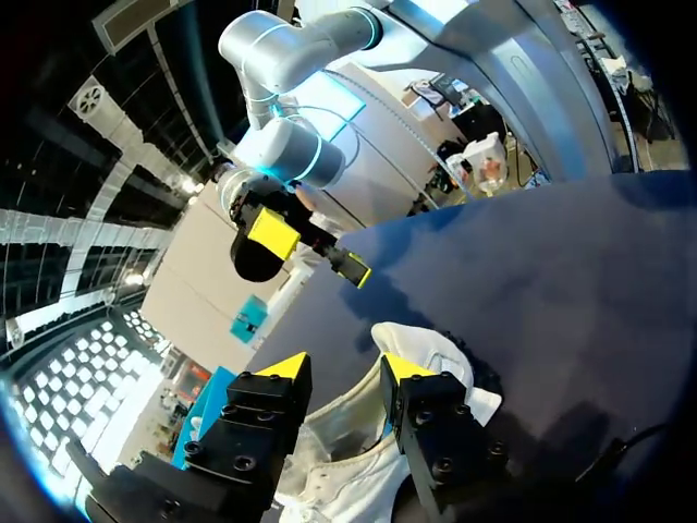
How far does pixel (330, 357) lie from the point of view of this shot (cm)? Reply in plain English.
The z-distance from the camera to pixel (330, 357) is 42 cm.
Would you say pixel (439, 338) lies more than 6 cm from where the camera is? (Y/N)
Y
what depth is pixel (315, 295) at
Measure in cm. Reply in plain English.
Looking through the camera, pixel (315, 295) is about 76 cm away.
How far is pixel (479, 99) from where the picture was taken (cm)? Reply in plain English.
Seen from the camera, pixel (479, 99) lies at a depth of 154 cm.
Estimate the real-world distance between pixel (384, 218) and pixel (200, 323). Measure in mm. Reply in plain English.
Between pixel (384, 218) and pixel (200, 323), the distance is 2246 mm.
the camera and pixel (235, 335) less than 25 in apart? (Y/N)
N
